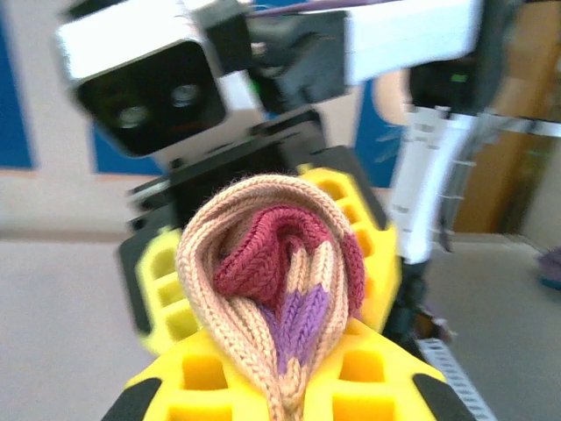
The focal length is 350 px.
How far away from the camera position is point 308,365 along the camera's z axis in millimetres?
66

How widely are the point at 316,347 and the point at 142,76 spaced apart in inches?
3.50

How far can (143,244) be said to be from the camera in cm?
12.9

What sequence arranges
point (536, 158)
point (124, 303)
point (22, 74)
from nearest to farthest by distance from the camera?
point (124, 303) < point (22, 74) < point (536, 158)

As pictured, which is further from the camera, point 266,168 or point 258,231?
point 266,168

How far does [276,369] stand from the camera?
6.5cm

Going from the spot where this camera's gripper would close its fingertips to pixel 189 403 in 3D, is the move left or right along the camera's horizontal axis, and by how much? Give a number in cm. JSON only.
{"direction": "left", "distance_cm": 1.7}

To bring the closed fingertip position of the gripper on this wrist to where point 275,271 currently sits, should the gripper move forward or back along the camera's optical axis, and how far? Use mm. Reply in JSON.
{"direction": "back", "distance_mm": 22}

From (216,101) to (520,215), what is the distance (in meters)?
1.314

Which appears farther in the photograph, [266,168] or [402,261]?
[402,261]

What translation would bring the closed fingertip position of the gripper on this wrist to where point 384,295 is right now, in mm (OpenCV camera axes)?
(32, -8, 17)

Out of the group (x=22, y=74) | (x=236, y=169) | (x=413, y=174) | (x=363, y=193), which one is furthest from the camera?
(x=22, y=74)

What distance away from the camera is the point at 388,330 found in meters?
0.495

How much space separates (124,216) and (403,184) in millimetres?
599

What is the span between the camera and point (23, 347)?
0.444 metres

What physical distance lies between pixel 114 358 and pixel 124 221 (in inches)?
15.11

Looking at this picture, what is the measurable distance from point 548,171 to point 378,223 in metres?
1.256

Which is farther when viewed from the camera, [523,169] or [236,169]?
[523,169]

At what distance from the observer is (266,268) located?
7.0cm

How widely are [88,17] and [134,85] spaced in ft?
0.068

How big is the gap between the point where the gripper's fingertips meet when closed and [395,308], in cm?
42.7

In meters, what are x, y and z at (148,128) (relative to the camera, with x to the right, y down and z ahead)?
(-0.046, -0.028, 0.120)

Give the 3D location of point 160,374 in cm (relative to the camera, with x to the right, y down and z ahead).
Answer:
(-2.3, 3.1, 6.4)

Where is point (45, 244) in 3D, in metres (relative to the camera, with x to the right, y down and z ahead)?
(-0.457, 0.066, 0.662)

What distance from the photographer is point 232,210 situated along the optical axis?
0.072 metres

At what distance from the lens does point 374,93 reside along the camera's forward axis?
677mm

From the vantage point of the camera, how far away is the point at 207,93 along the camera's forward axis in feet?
0.386
